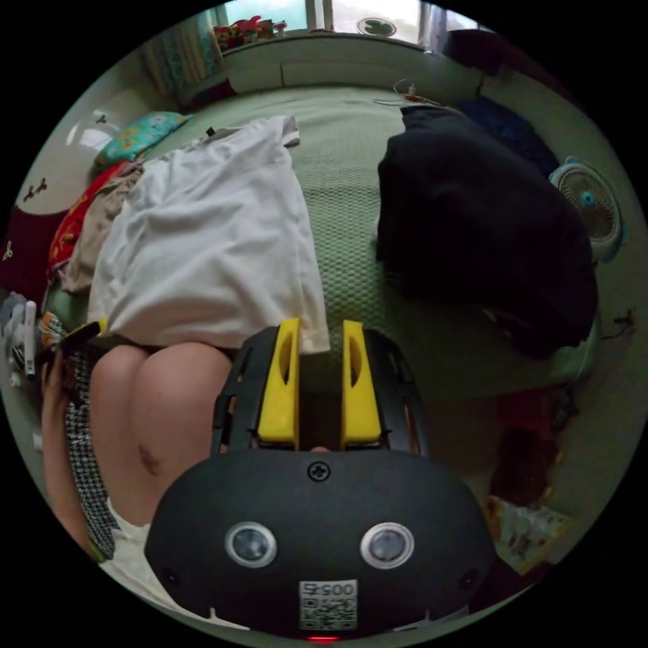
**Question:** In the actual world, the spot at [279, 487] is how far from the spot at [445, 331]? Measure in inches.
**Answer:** 8.0 inches

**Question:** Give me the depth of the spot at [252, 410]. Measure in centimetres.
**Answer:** 6.7 centimetres

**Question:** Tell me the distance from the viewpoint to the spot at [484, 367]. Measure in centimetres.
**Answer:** 17.7 centimetres

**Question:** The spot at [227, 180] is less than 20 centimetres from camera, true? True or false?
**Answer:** false

